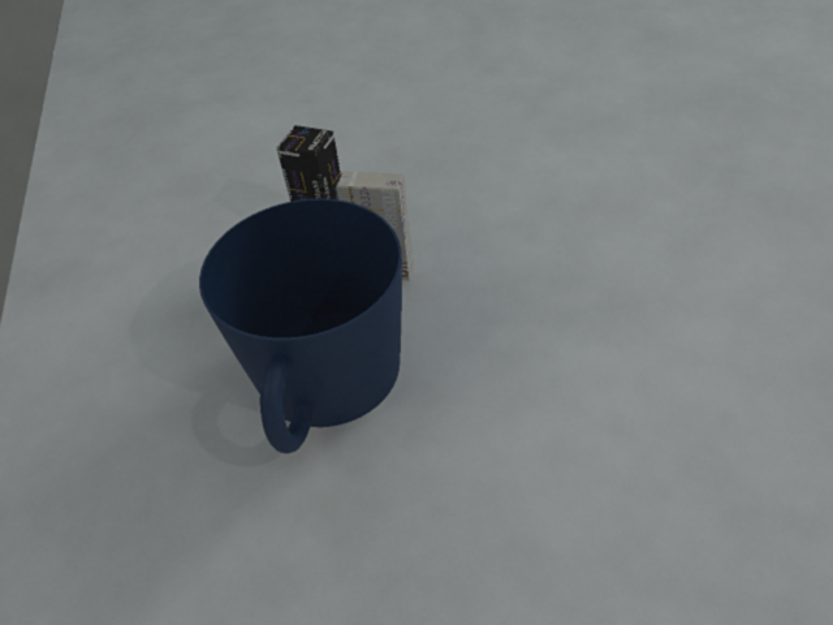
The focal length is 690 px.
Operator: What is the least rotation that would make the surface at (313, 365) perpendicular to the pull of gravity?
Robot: 85 deg
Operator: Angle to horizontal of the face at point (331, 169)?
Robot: 90 deg
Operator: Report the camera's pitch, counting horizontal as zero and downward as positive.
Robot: 47 deg
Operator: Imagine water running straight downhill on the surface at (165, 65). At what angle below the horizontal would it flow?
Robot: 0 deg
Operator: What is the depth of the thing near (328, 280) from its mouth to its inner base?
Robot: 3 in
